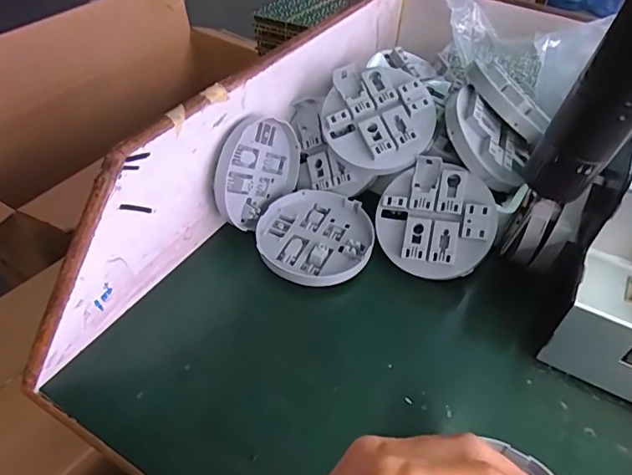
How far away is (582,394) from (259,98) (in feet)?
1.173

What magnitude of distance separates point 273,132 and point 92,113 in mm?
1112

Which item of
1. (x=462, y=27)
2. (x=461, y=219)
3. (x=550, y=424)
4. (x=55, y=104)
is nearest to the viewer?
(x=550, y=424)

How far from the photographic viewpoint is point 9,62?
39.68 inches

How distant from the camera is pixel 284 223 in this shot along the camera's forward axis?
0.459 meters

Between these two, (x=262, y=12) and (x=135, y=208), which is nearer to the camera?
(x=135, y=208)

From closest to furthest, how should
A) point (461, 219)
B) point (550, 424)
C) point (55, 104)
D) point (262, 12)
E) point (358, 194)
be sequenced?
point (550, 424), point (461, 219), point (358, 194), point (262, 12), point (55, 104)

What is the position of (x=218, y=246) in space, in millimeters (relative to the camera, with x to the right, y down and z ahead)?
(-93, 8, 457)

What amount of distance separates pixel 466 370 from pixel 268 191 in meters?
0.242

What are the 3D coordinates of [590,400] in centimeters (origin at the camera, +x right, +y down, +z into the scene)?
(20.6, 12.2, 36.2)

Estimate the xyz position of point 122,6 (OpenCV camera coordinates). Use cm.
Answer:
(-49.2, -58.8, 122.4)

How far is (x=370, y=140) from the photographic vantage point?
435 mm

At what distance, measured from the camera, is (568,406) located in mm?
358

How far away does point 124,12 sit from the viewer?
1232 mm

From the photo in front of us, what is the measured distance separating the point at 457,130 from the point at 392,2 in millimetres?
267

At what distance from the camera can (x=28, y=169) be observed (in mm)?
1307

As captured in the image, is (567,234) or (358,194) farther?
(358,194)

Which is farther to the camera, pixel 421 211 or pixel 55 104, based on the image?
pixel 55 104

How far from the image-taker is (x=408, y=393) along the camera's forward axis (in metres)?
0.358

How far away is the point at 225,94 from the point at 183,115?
46mm

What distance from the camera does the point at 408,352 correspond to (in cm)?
38.2

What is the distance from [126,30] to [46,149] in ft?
1.271

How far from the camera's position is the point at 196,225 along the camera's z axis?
16.90 inches
